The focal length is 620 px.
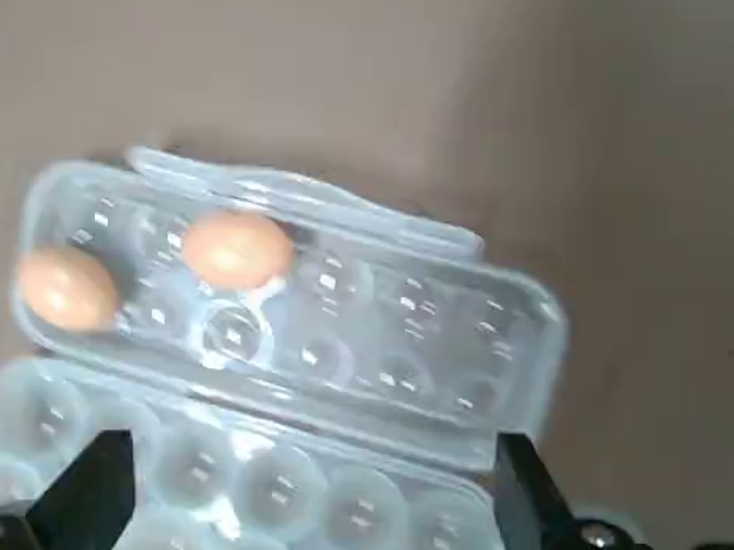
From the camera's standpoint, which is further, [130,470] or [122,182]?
[122,182]

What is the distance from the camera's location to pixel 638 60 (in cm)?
32.4

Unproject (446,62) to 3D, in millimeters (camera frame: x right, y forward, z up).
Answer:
(44, 332, 117)

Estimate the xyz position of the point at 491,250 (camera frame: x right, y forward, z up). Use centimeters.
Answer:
(6.9, 34.3, 1.4)

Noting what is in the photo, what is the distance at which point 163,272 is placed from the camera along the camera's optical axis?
355 millimetres

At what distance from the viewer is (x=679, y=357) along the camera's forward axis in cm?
34.2

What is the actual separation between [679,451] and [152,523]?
0.963ft

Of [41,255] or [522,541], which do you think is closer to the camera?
[522,541]

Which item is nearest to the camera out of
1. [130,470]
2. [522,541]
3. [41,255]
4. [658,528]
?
[522,541]

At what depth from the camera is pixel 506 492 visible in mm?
131

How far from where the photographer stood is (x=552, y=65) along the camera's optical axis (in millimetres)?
328

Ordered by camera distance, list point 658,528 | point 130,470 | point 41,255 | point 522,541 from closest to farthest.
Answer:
point 522,541, point 130,470, point 41,255, point 658,528

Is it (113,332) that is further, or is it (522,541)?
(113,332)

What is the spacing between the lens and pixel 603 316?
0.343m

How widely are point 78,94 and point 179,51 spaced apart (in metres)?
0.066

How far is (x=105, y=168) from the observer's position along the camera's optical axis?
0.345m

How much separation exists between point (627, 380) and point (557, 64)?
0.584 ft

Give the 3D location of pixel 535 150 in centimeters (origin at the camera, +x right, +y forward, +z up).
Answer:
(9.2, 33.4, 6.8)

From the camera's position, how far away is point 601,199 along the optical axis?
13.19 inches

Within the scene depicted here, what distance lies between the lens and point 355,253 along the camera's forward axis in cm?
34.1

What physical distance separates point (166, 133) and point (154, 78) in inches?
1.28

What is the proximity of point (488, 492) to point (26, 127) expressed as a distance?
1.112 feet
